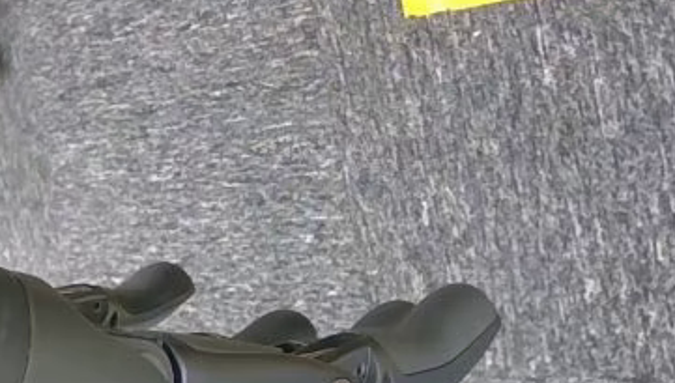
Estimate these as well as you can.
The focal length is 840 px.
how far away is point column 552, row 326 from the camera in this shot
64.7 cm

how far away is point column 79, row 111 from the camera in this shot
92.1 cm

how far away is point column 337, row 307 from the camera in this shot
76.6 cm

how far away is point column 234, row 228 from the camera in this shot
82.0 cm

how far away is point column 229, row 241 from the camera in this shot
82.9 cm

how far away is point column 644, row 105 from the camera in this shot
56.7 cm

